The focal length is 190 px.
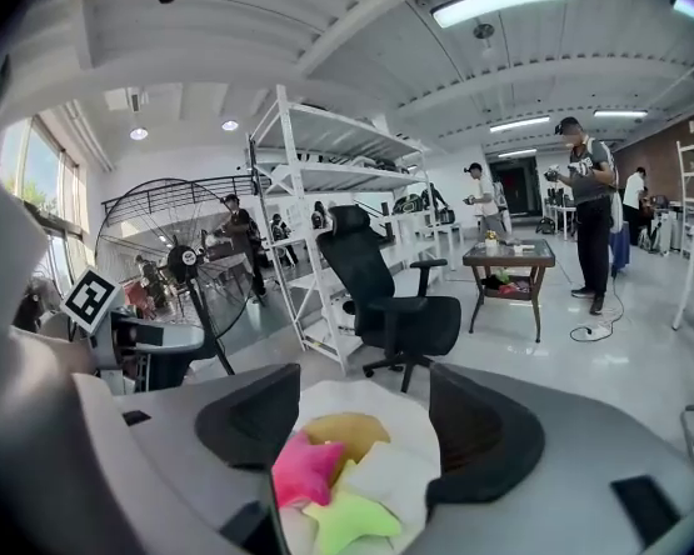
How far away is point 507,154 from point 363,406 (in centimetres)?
698.7

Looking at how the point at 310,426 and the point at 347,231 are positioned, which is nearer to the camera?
the point at 310,426

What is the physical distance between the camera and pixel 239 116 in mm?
3137

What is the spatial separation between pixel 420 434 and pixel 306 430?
1.612 feet

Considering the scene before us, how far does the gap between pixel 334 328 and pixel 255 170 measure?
1.326 m

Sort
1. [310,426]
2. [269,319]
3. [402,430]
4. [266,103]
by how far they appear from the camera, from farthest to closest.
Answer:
[266,103] → [269,319] → [310,426] → [402,430]

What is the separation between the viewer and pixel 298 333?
1.665 metres

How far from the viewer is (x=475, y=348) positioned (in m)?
1.184

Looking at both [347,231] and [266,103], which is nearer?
[347,231]

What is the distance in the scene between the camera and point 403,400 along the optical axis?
0.735 metres

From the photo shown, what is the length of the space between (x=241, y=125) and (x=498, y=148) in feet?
23.246

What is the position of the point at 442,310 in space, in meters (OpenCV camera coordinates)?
(0.533, 0.192, 0.985)

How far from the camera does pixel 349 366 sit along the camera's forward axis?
136.5cm

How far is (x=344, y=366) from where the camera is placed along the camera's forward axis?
1.279 m

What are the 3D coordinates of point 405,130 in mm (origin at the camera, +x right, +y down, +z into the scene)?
(1089, -2838, 2956)

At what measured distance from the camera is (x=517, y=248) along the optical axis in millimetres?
1003

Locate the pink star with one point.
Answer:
(301, 469)

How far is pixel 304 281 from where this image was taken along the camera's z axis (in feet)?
4.887
